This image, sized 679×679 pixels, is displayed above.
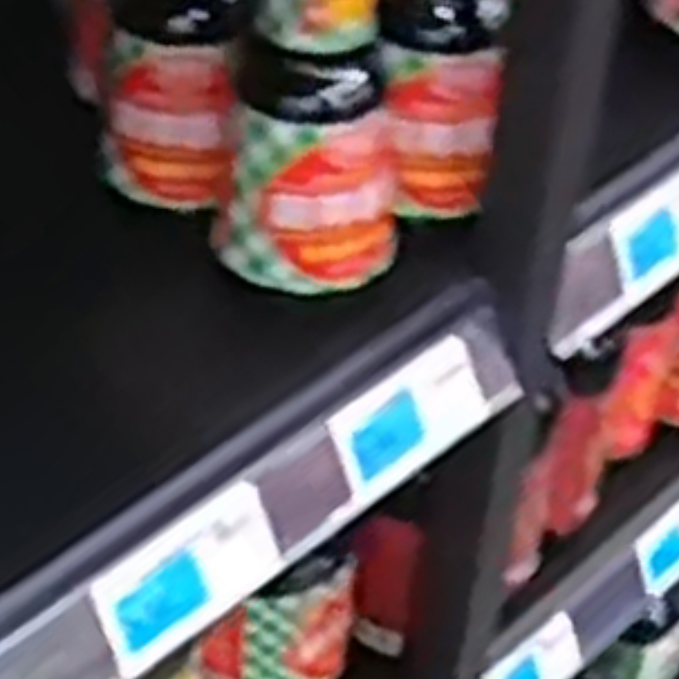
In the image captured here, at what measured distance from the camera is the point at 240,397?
0.84 meters

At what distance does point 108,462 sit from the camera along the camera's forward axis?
854 mm

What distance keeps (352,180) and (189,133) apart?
0.09 m

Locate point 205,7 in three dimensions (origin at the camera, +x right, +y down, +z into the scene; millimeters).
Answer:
(-55, -135, 677)

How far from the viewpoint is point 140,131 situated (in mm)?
704

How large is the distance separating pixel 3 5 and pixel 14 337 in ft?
0.54

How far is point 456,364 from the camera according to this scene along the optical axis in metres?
0.69

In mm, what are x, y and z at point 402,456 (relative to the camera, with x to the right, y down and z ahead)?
(26, 48, 681)

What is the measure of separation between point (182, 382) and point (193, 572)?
25.2 centimetres

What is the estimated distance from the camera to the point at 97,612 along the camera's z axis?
570 mm

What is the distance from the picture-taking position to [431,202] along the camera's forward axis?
719 millimetres

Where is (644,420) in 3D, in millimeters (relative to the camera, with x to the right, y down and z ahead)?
(198, 53, 1082)

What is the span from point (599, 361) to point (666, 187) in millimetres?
185

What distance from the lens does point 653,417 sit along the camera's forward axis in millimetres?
1092

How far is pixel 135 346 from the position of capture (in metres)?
0.84

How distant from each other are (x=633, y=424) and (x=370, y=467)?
1.431 ft

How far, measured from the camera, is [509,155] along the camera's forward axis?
0.68 meters

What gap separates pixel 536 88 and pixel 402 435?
0.15 metres
